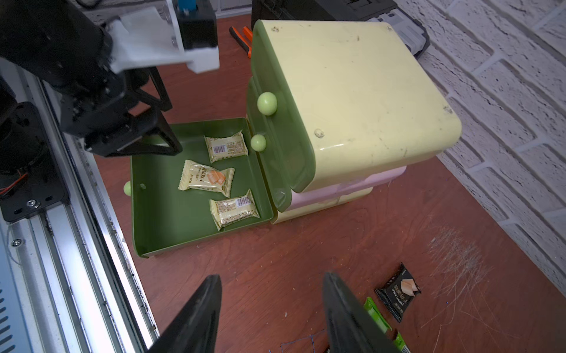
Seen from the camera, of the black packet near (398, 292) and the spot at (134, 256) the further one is the black packet near (398, 292).
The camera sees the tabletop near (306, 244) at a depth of 36.2cm.
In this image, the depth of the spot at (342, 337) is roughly 7.5cm.
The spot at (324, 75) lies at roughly 21.2cm from the camera.
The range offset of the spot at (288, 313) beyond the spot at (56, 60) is 17.4cm.
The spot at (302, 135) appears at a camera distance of 18.4cm.
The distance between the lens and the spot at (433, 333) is 35.4cm.
